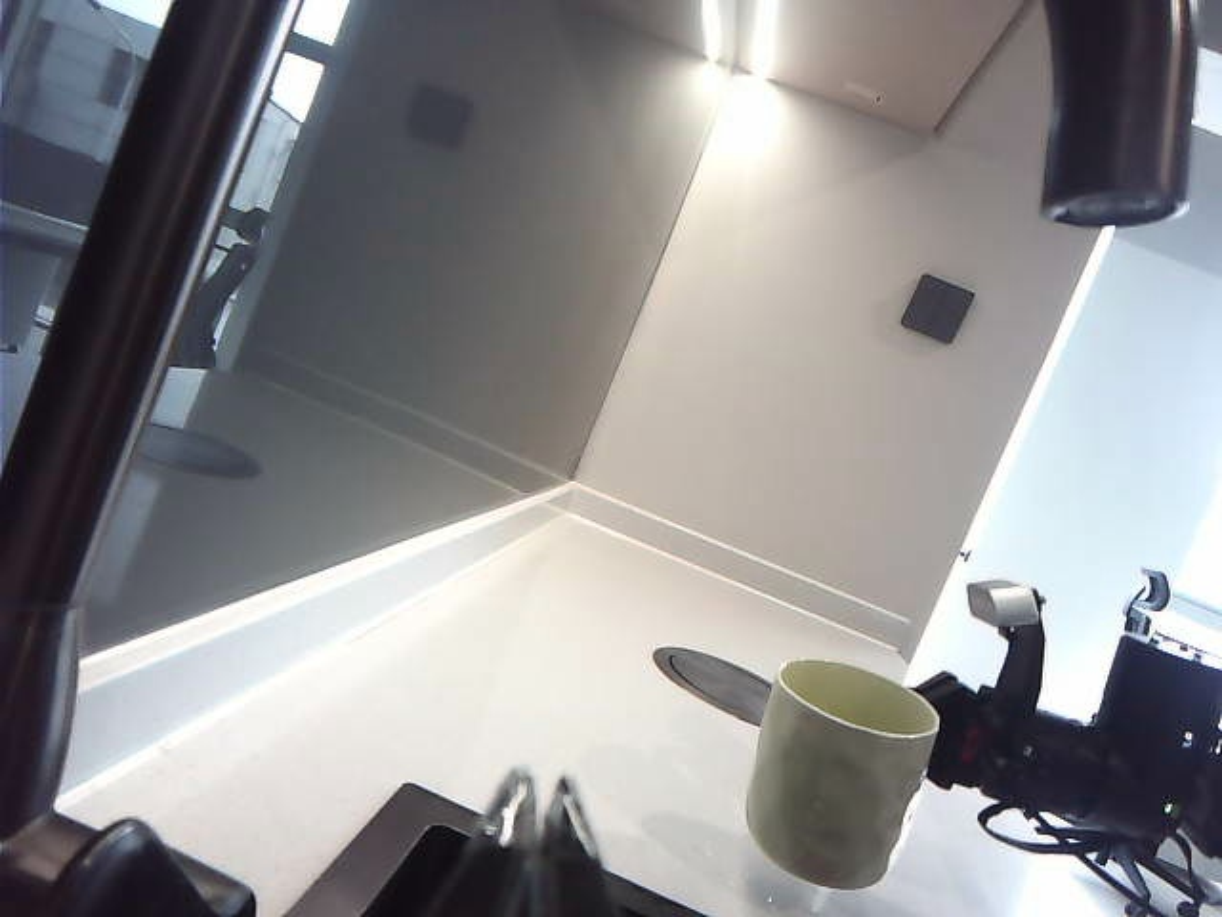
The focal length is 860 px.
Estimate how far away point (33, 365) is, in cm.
28.9
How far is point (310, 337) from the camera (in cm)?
46.6
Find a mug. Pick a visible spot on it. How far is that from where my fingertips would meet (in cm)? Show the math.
Where the fingertips would meet: at (542, 808), depth ~ 9.5 cm
Mug: at (846, 734), depth ~ 44.2 cm
Forward = object depth - fingertip depth = 44.2 - 9.5 = 34.7 cm
Right of the fingertips ~ 12.1 cm
Down from the fingertips ~ 10.1 cm
Total distance = sqrt(forward**2 + right**2 + down**2) = sqrt(34.7**2 + 12.1**2 + 10.1**2) = 38.1 cm
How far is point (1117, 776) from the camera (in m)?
0.50
